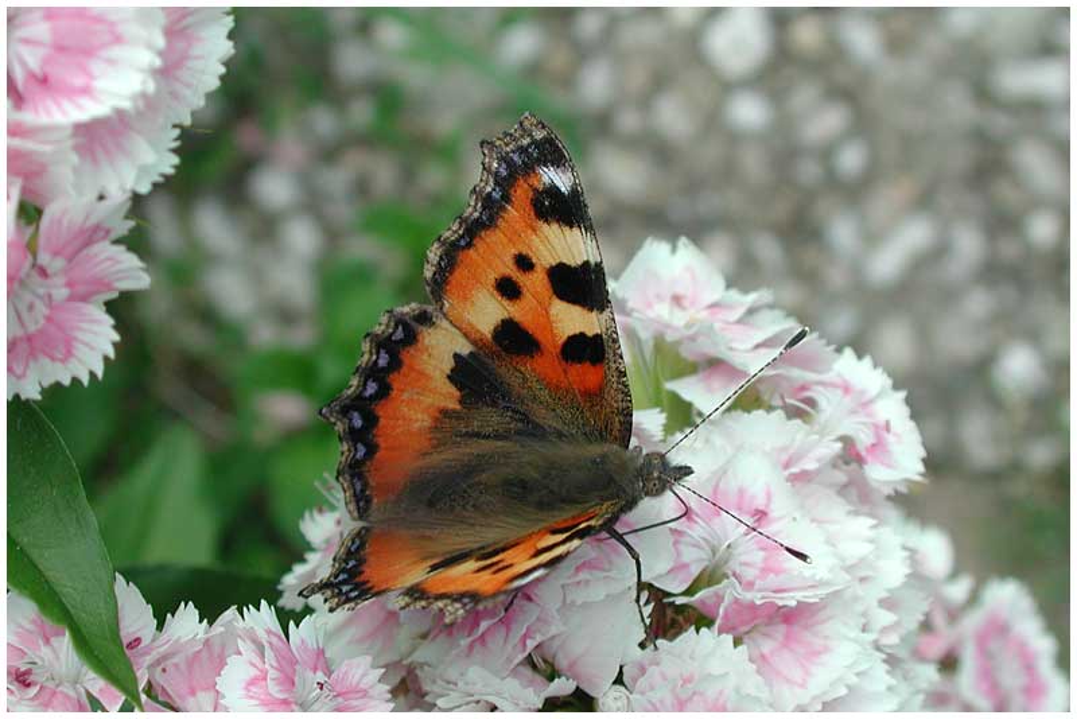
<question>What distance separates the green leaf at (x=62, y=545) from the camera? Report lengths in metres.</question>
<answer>0.145</answer>
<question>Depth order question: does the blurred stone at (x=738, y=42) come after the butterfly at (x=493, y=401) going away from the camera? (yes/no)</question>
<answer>yes</answer>
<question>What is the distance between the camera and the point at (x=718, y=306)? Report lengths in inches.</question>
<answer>7.0</answer>
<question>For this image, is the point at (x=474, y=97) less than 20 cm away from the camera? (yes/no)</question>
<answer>no</answer>
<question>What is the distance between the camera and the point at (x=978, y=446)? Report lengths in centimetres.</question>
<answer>35.4</answer>
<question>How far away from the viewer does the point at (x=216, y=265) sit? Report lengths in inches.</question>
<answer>13.7</answer>
